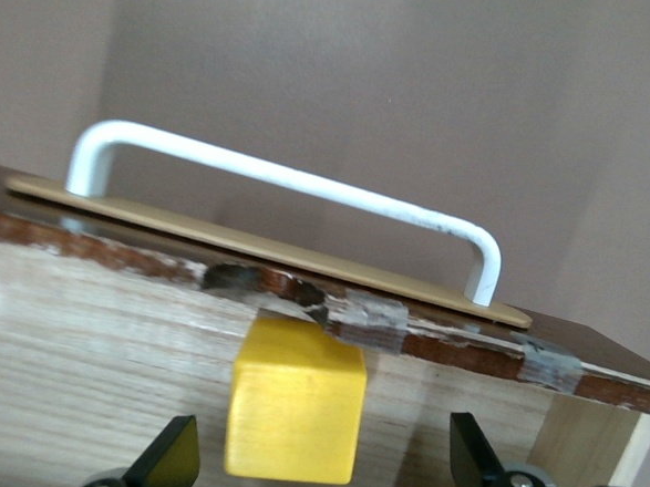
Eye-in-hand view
sideways offset the yellow block @ column 296, row 403 vs gripper
(in cm) Tell me briefly. Roughly 1.0 centimetres left for the yellow block @ column 296, row 403.
How far off is the yellow block @ column 296, row 403 from whoever took this picture? (in cm) Tell me briefly. Approximately 15.6 centimetres.
